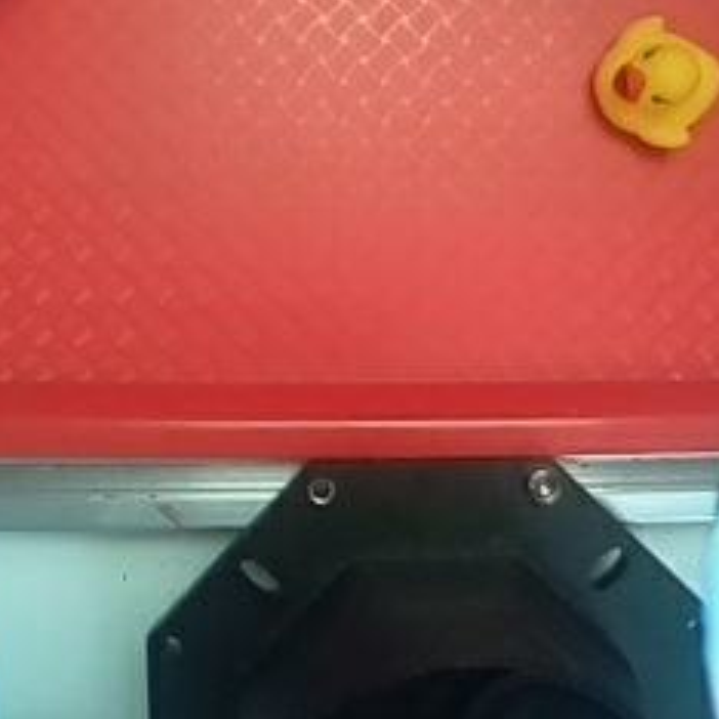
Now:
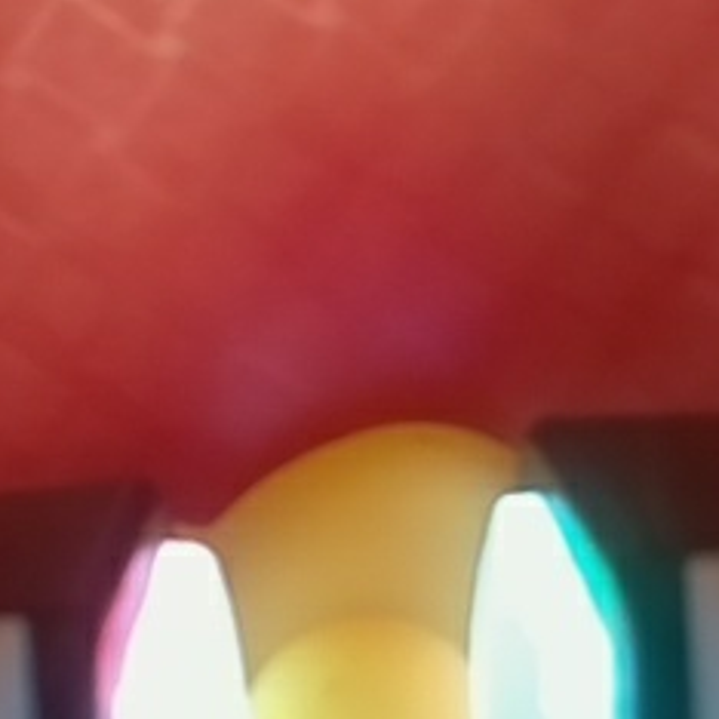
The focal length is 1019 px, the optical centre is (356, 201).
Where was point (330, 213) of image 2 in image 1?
[696, 13]
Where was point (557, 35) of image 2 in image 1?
out of view
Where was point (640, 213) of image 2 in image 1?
out of view
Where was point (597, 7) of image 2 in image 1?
out of view
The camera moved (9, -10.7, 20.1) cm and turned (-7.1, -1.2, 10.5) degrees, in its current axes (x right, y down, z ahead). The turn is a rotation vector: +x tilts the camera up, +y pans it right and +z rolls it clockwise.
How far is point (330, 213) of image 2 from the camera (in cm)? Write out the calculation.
In image 1: (696, 13)
Lens distortion: small
With the camera's turn undone = (696, 13) rotated by (7.1, 1.2, -10.5) degrees = (679, -187)
Parallax in y = -187 - 213 = -400 px
Pixels from centre = -187 - 201 = -388 px
Depth = (focal length * move down - pixels from centre * move ahead) / parallax = (1019 * (-10.7) - (-388) * 20.1) / (-400) = (-10903.3 - (-7798.8)) / (-400) = -3104.5 / (-400) = 7.8 cm
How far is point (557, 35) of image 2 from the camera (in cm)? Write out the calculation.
In image 1: out of view, so can't triangulate
Depth: about 7.5 cm
